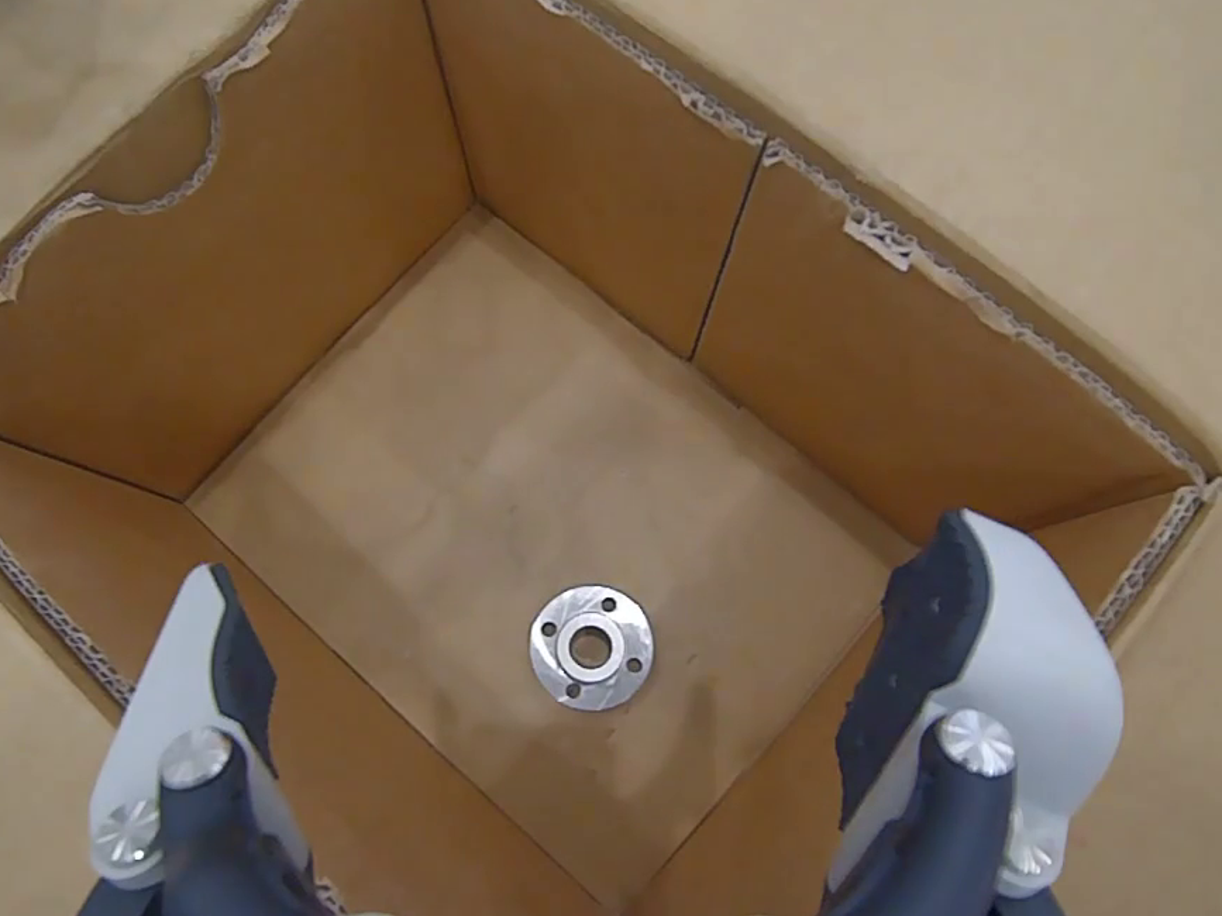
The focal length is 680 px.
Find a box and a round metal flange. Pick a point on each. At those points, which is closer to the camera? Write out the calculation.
Box: pixel (677, 212), depth ≈ 23.4 cm
Round metal flange: pixel (589, 640), depth ≈ 31.4 cm
Depths: 23.4 < 31.4
Closer: box
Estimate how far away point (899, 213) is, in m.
0.176
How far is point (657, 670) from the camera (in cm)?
31.2
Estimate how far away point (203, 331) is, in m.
0.267
